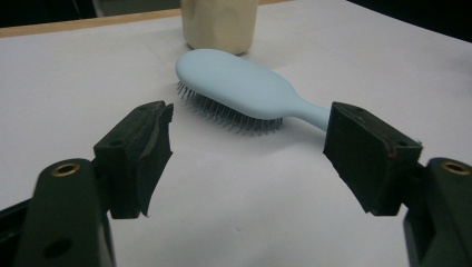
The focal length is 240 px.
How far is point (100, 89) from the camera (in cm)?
25.8
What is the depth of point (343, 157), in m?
0.10
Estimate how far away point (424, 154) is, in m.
0.23
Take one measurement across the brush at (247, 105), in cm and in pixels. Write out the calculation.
Real size ≈ 6.6 cm
Edge pixels: (237, 131), (263, 68)
Apparent size = √((263 - 237)² + (131 - 68)²) = 68 px
